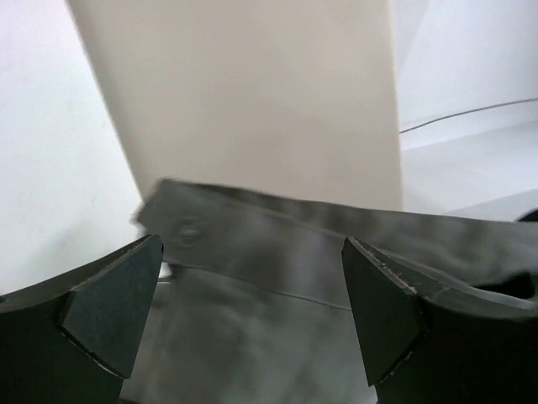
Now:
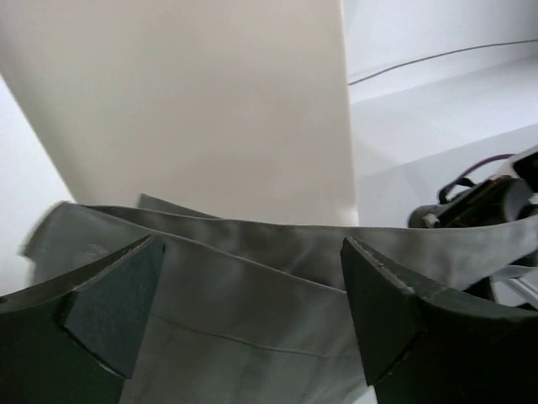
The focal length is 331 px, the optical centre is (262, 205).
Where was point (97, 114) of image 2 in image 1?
[179, 155]
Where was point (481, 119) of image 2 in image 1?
[531, 169]
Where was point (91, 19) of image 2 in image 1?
[185, 78]
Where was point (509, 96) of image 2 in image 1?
out of view
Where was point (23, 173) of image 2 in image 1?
[122, 201]
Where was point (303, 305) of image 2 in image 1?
hidden
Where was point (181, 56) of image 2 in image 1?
[254, 108]
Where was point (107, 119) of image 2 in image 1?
[186, 159]
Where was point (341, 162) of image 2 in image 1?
[391, 206]
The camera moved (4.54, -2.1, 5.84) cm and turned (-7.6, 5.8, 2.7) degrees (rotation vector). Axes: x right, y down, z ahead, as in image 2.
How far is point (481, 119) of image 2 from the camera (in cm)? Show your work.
Match in image 1: (531, 169)
Lens distortion: small
Without the rotation = (531, 169) rotated by (7.6, -5.8, -2.7) degrees = (482, 117)
Parallax in y = 117 − 119 = -2 px, too small to triangulate
Estimated depth ≈ 104.6 cm
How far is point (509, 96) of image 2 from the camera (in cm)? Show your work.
Match in image 1: out of view, so can't triangulate
Estimated depth ≈ 115.6 cm
